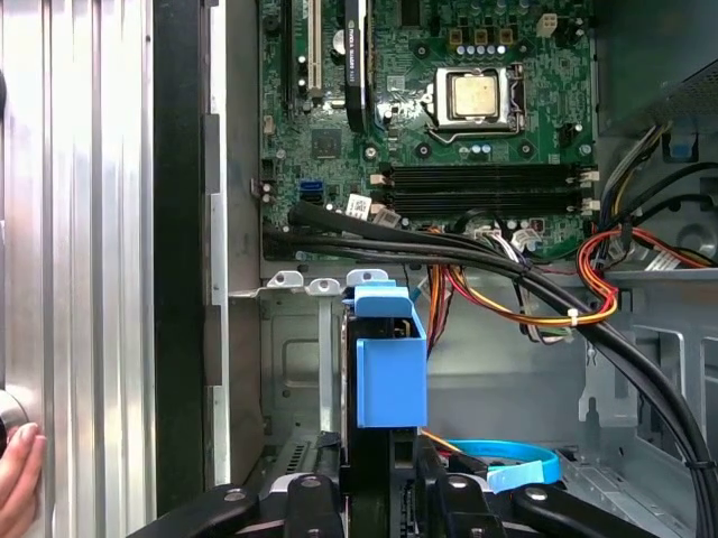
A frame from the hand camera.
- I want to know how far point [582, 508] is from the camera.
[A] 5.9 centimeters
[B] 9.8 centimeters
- B
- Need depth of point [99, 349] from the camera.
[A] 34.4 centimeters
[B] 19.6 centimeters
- A
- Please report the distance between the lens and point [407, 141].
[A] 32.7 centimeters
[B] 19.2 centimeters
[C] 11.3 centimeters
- A
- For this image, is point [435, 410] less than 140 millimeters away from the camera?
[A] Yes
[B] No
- B
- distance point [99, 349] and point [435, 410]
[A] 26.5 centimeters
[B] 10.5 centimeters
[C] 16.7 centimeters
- A
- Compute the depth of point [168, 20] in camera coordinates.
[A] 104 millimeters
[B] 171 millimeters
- B
